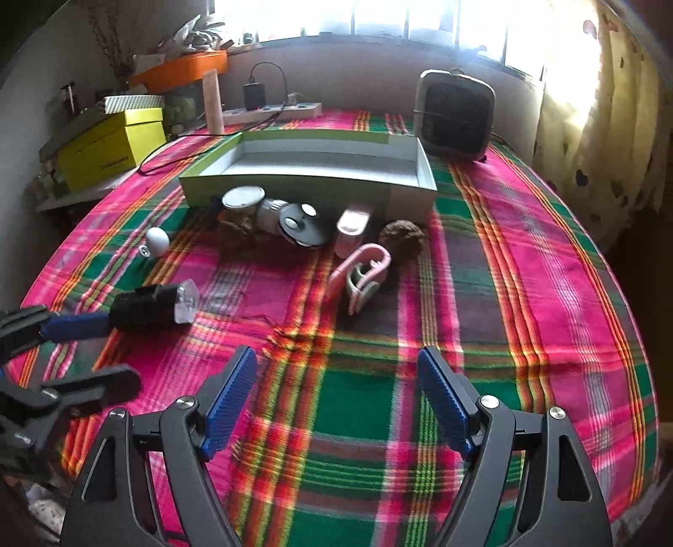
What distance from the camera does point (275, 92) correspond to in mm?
580

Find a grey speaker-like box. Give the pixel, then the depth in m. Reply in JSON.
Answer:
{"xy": [454, 113], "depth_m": 0.278}

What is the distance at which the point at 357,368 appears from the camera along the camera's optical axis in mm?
129

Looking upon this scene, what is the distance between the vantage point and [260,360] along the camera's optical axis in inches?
5.21

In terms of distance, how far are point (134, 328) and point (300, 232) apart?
0.141 metres

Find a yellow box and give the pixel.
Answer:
(109, 147)

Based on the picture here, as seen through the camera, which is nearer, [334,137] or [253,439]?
[253,439]

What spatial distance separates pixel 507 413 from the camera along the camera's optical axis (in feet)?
0.197

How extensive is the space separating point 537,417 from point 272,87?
2.715 feet

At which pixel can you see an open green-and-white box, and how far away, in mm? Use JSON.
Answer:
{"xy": [403, 195], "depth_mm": 191}

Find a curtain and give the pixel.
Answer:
(589,105)

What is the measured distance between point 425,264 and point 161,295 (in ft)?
0.589

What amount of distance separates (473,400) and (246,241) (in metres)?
0.178

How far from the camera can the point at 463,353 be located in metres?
0.133

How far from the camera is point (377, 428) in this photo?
109 millimetres

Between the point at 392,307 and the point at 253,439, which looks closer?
the point at 253,439

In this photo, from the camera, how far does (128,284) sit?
169 mm

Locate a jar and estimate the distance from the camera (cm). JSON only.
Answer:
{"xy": [242, 206], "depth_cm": 17.9}

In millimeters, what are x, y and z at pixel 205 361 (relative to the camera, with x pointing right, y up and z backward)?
(-73, -45, -130)

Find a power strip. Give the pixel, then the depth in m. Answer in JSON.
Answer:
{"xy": [268, 110], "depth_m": 0.463}

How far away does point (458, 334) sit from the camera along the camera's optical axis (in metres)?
0.142

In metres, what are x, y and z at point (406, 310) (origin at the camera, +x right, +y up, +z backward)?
(0.044, -0.017, -0.154)

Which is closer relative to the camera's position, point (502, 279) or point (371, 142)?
point (502, 279)
